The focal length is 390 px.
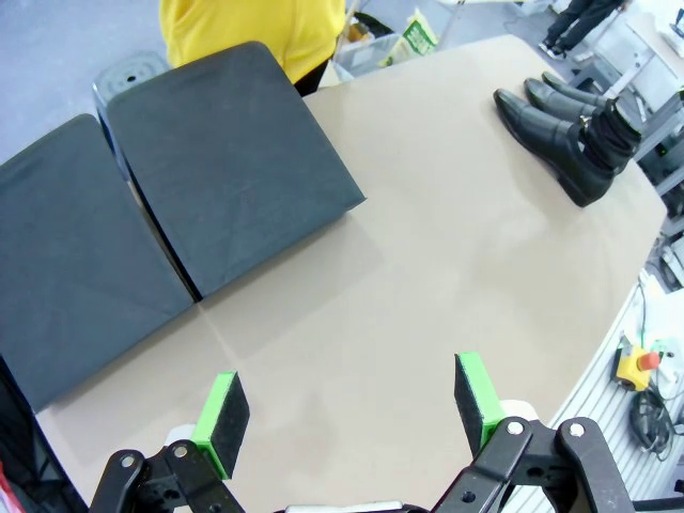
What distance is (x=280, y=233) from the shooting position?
15.86 inches

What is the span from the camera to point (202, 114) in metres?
0.388

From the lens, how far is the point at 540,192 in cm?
60.4

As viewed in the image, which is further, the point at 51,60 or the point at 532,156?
the point at 51,60

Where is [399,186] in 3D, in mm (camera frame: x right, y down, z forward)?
(76, -107, 537)

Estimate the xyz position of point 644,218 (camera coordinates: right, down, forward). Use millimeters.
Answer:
(662, -98, 675)

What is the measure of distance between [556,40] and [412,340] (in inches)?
125.38

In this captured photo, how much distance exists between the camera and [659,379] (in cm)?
66.8

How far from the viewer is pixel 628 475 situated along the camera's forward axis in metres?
0.587

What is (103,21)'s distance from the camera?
1628 mm

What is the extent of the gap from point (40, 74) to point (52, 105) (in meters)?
0.319

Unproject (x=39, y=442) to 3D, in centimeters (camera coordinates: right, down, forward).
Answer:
(-71.9, 42.3, 63.4)

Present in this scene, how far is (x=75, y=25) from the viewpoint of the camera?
1582 millimetres

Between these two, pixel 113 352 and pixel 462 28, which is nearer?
pixel 113 352

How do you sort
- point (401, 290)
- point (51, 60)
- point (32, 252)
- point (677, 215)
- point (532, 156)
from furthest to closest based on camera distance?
point (677, 215), point (51, 60), point (532, 156), point (401, 290), point (32, 252)

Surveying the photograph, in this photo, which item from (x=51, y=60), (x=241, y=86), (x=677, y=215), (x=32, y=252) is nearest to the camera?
(x=32, y=252)

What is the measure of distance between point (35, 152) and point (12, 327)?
18.5 centimetres

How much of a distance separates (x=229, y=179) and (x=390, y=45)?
1.858m

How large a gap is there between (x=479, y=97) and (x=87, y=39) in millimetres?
2132

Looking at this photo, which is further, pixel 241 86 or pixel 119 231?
pixel 241 86

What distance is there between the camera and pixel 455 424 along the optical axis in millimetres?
430

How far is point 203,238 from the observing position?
14.65 inches

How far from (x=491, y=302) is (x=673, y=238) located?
8.862ft
